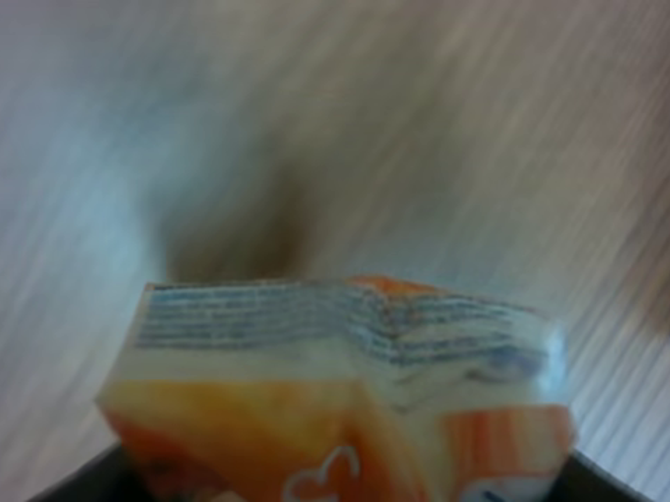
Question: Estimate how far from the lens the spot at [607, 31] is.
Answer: 16 centimeters.

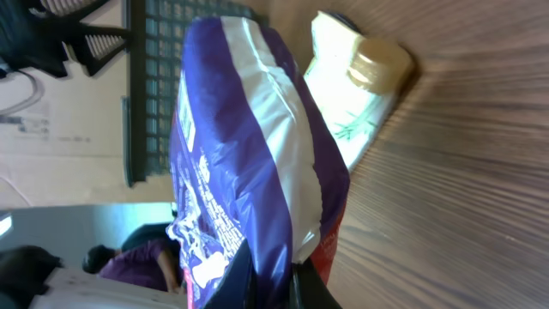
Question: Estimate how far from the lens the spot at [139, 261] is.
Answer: 155 centimeters.

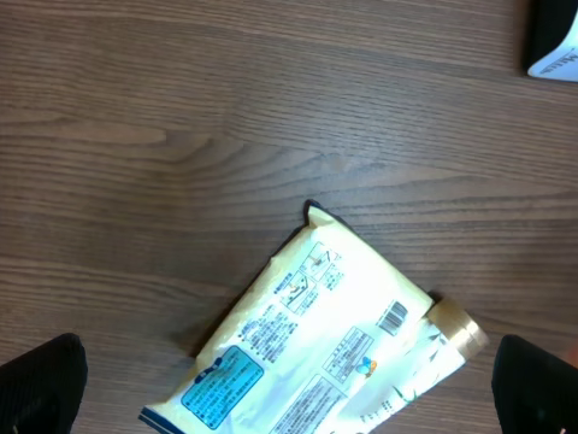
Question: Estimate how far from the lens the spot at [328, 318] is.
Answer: 32 centimeters.

